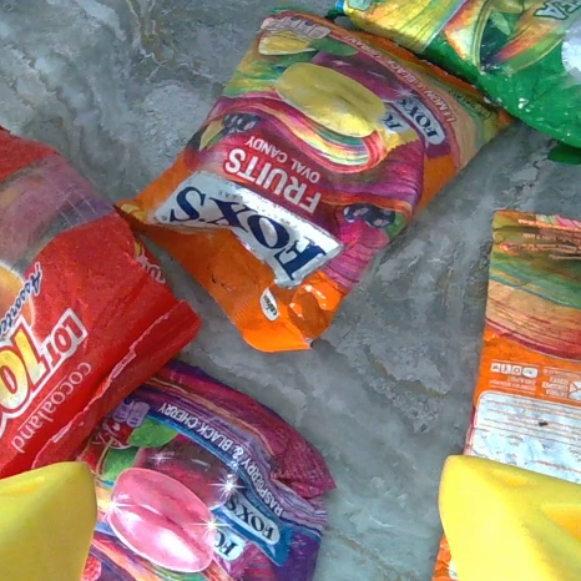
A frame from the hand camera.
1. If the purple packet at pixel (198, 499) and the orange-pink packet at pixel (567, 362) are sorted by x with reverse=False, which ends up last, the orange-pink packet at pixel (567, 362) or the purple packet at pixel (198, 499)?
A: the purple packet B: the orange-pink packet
B
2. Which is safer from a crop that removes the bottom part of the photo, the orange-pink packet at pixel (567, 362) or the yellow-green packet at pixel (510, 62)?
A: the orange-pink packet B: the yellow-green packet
B
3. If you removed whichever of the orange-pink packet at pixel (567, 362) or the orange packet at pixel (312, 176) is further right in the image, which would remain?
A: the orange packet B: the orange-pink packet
A
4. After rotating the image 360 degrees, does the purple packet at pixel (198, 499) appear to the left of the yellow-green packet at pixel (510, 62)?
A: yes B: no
A
